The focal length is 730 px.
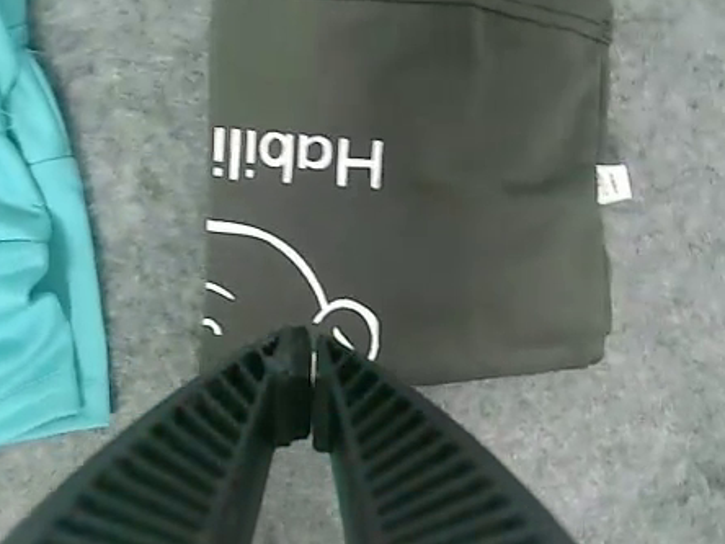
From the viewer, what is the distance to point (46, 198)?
27.6cm

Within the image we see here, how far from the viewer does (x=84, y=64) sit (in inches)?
11.19

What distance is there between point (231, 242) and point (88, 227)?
58 millimetres

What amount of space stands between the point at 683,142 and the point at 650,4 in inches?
2.44

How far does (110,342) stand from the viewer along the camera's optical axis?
0.955 feet

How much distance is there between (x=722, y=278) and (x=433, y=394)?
13.8 centimetres

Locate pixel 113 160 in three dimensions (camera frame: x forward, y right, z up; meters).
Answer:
(0.287, -0.098, 0.044)

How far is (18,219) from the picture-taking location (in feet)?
0.895

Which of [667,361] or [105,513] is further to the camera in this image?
[667,361]

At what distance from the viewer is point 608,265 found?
0.287 metres

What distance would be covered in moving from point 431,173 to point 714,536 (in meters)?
0.203

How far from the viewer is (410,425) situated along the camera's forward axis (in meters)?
0.109

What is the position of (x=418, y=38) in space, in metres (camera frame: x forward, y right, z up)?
(0.279, 0.022, 0.090)

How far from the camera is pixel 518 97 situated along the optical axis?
0.943ft

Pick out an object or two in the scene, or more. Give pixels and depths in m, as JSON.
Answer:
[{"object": "dark shirt", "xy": [426, 165], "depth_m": 0.288}]

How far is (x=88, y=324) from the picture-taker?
11.26 inches

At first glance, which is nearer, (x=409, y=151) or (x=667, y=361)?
(x=409, y=151)

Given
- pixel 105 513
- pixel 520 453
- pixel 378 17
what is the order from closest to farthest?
1. pixel 105 513
2. pixel 378 17
3. pixel 520 453
